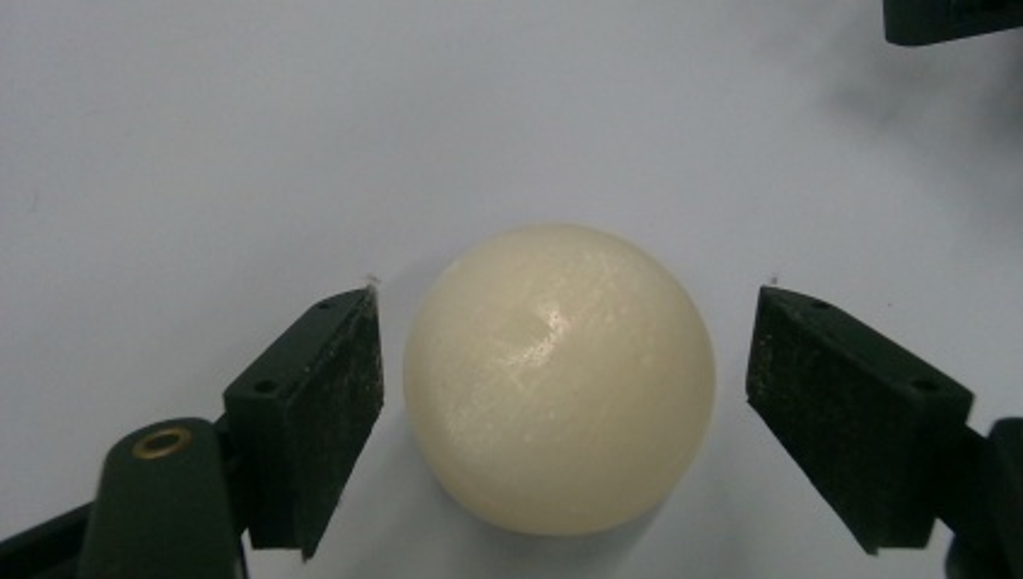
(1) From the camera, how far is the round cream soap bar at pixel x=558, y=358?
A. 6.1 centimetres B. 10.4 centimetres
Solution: B. 10.4 centimetres
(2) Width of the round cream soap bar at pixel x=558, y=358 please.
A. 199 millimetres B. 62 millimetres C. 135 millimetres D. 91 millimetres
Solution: B. 62 millimetres
